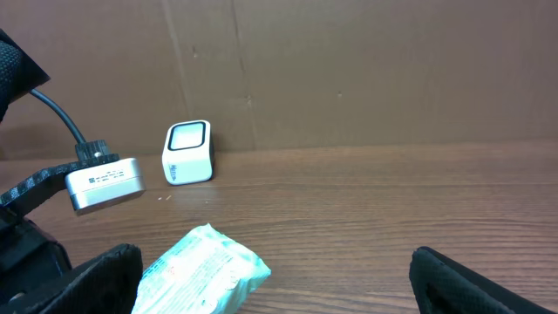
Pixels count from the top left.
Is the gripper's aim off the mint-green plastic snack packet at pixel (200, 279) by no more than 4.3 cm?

no

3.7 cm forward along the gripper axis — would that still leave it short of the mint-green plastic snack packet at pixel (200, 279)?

yes

